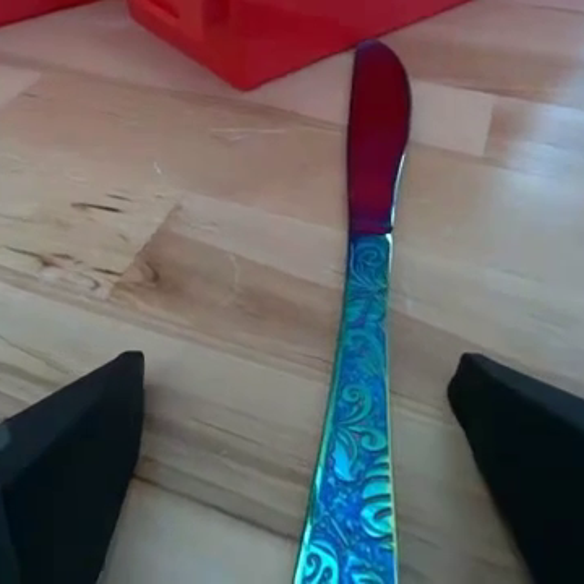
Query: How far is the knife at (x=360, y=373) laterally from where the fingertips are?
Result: Right 1.1 cm.
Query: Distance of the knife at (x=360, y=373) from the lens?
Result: 11.1 cm.
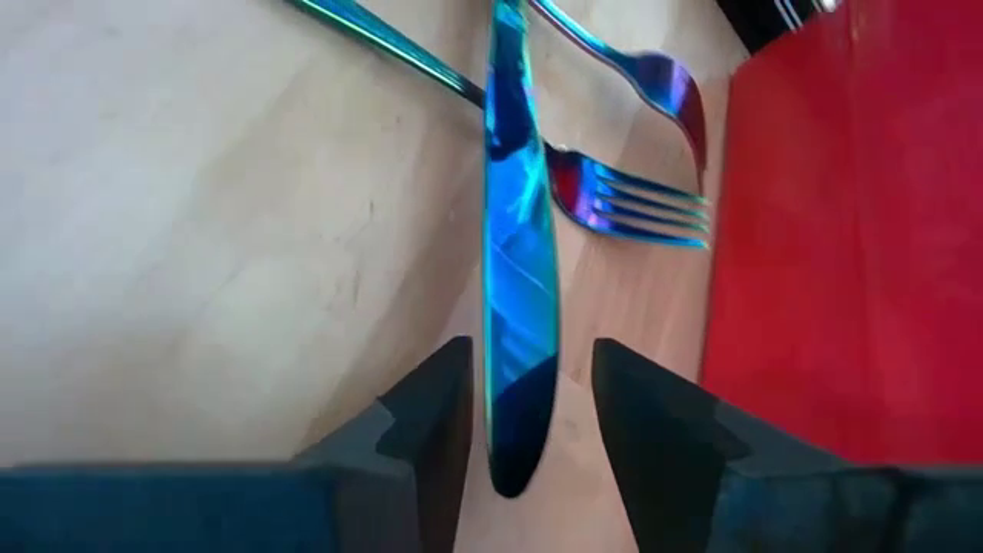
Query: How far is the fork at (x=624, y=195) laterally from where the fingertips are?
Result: Right 2.6 cm.
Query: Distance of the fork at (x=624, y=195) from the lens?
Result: 13.8 cm.
